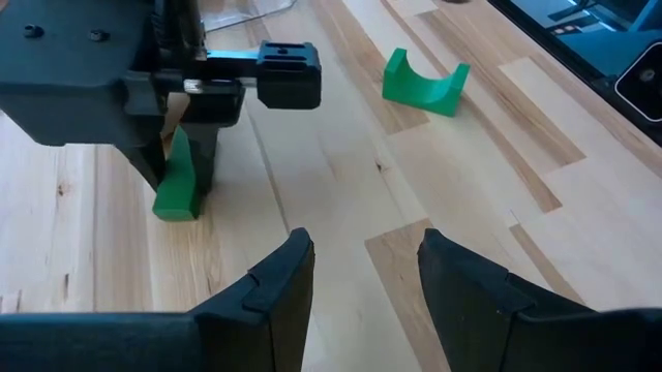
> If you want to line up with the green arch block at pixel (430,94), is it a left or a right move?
right
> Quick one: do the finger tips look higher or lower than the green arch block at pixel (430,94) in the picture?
lower
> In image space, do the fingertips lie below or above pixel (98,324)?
above
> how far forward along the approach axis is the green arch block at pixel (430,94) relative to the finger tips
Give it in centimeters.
18.0
